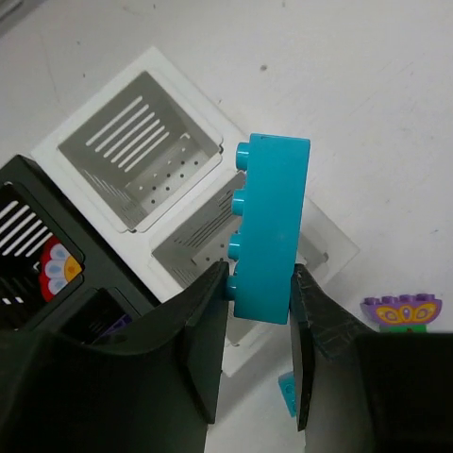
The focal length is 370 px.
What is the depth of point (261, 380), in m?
0.34
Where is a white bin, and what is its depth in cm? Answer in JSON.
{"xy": [128, 132], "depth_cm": 27.7}
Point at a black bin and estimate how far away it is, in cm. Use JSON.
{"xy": [9, 179], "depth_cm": 23.1}
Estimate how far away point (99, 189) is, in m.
0.24
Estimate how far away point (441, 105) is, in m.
0.36
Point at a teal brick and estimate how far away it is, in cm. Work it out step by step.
Location: (269, 226)
Endpoints: (253, 319), (275, 136)
Size in pixels = √((275 - 253)² + (319 - 136)²) = 184 px
True size ≈ 6.5 cm
Distance = focal length × true size / size in pixels = 370 × 6.5 / 184 = 13.1 cm
